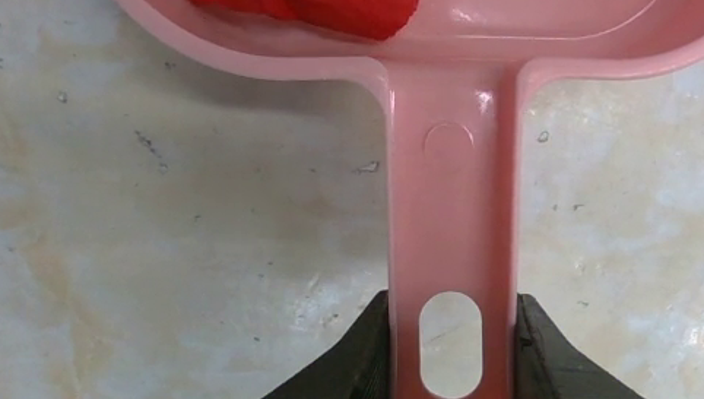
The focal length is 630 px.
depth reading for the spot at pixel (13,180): 163 mm
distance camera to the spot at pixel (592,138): 163 mm
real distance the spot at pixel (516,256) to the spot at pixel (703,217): 86 mm
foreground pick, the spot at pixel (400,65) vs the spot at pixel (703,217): The spot at pixel (400,65)
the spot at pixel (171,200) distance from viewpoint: 165 mm
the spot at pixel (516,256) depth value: 121 mm
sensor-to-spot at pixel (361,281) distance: 173 mm
